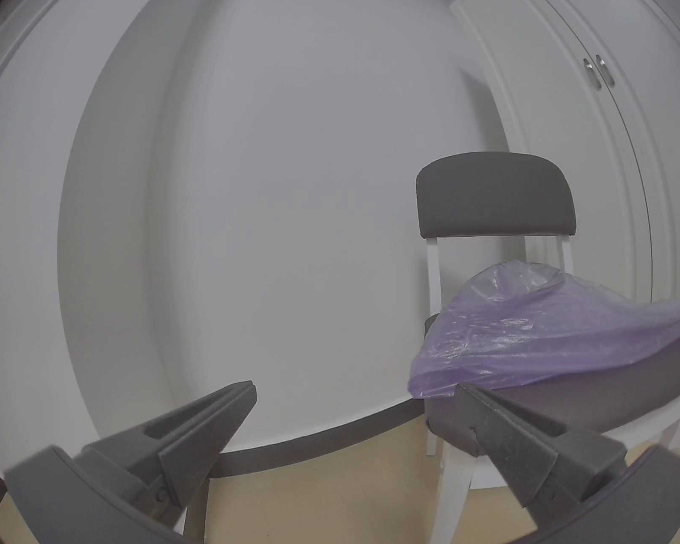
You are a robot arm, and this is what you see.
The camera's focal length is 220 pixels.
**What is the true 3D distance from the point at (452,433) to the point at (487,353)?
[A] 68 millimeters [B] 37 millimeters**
A

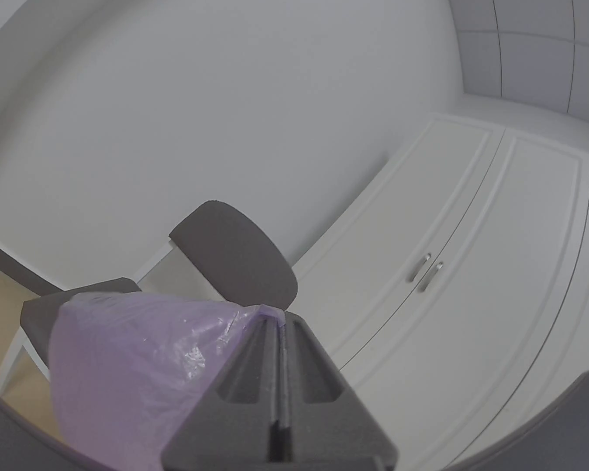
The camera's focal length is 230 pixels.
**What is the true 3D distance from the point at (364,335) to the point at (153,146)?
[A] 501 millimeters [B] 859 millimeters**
B

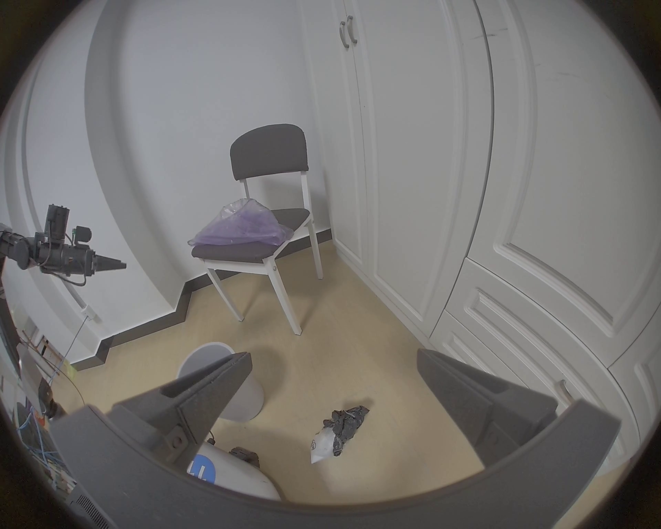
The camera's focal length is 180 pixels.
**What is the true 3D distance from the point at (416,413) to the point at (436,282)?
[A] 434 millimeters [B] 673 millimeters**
A

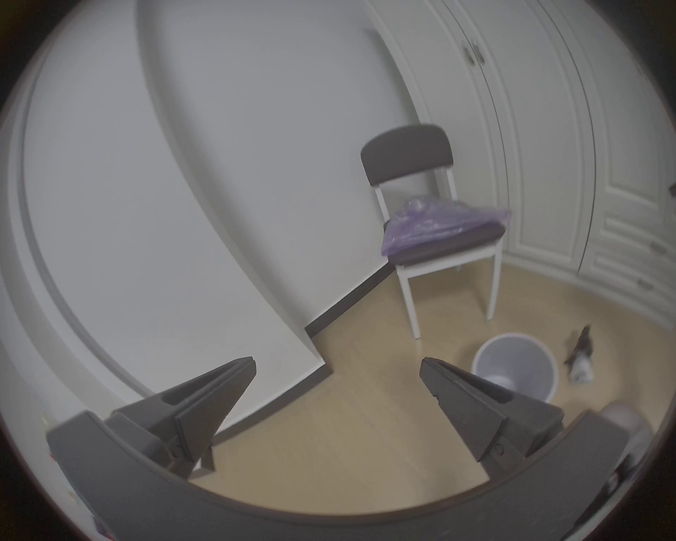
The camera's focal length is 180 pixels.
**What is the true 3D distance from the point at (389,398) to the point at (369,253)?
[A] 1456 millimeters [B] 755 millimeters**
B

